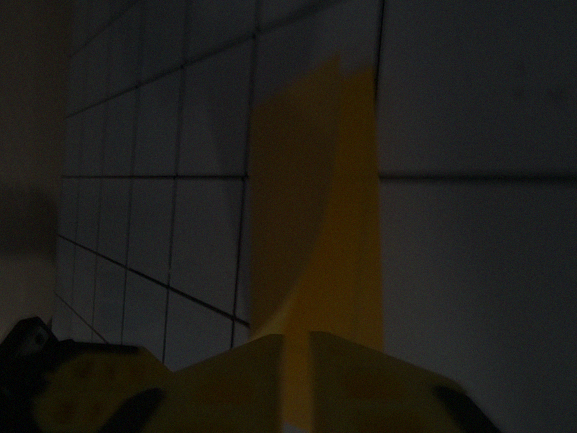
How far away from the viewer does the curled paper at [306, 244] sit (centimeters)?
About 20.6 cm.

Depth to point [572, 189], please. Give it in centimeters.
About 12.1 cm.

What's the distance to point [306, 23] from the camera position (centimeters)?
About 21.2 cm.

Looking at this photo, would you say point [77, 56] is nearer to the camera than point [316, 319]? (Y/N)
N.

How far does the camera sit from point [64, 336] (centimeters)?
About 56.7 cm.

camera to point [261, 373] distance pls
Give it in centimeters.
About 7.0 cm.

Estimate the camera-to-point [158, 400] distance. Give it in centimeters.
About 6.1 cm.

